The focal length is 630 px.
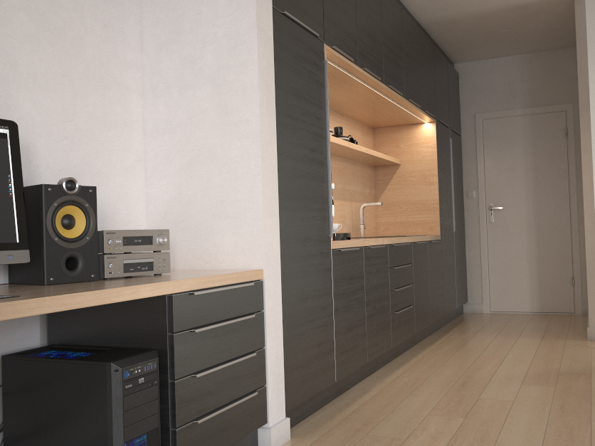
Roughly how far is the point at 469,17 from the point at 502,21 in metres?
0.36

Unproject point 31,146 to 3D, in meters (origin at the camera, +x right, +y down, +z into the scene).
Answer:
(-0.97, -0.28, 2.31)

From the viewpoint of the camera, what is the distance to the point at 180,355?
208 cm

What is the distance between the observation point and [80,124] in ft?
8.33

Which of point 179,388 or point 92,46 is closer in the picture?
point 179,388

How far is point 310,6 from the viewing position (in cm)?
318

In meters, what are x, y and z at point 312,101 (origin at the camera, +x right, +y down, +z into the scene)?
(0.07, -0.61, 3.15)

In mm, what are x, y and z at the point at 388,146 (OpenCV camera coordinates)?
(847, -717, 5869)

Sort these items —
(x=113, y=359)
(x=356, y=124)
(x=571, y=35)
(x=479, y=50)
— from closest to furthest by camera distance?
(x=113, y=359) → (x=356, y=124) → (x=571, y=35) → (x=479, y=50)

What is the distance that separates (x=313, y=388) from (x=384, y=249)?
1.37 m

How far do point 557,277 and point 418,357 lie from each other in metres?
2.68

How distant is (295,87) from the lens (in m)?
2.97

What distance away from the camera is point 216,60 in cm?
273

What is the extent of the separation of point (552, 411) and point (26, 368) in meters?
2.34

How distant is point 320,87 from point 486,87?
3988 mm

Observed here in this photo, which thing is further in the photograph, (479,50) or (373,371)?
(479,50)

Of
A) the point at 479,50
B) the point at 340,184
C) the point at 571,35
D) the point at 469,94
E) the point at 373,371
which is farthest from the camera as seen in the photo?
the point at 469,94

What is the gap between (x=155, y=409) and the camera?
6.60ft

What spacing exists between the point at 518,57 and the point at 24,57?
18.0 ft

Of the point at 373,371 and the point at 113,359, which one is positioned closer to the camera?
the point at 113,359

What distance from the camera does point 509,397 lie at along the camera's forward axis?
3273 millimetres

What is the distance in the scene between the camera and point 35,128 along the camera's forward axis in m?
2.33

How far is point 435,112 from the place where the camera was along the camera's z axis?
5.70m
